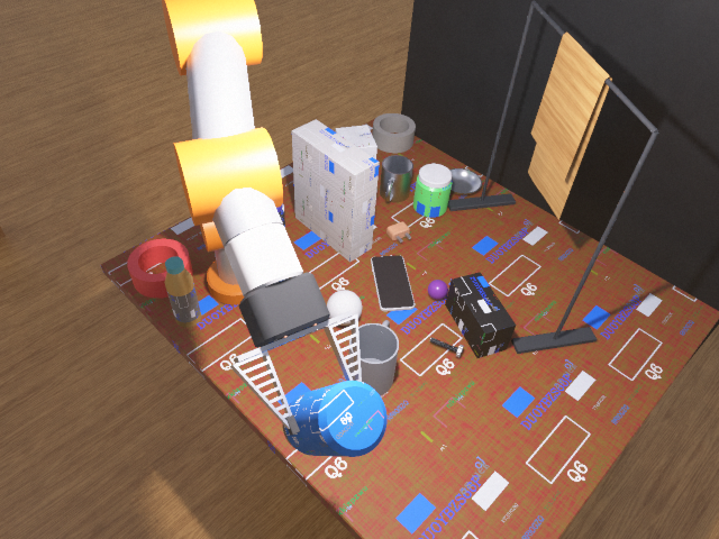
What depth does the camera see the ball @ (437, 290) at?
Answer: about 114.2 cm
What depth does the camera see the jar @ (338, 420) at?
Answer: about 53.0 cm
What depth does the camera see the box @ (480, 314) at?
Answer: about 104.9 cm
